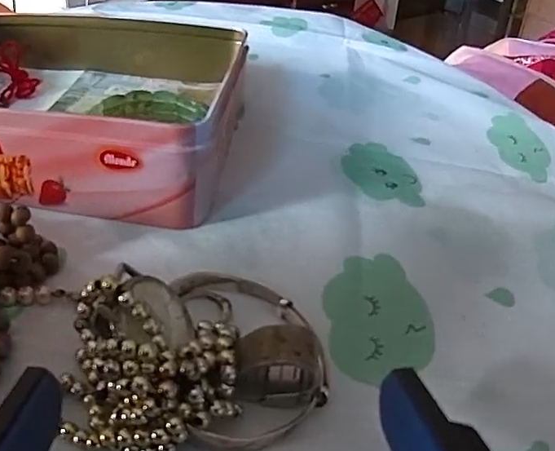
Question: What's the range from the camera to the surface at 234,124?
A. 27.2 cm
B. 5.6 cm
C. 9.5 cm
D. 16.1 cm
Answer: A

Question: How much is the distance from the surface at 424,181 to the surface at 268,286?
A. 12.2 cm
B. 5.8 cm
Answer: A

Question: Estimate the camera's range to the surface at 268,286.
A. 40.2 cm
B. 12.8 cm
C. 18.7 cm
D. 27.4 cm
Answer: C

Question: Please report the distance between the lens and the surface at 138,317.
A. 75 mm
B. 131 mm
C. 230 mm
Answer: B

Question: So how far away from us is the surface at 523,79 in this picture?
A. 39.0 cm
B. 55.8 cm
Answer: B

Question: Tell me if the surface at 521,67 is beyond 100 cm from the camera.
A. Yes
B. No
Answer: B

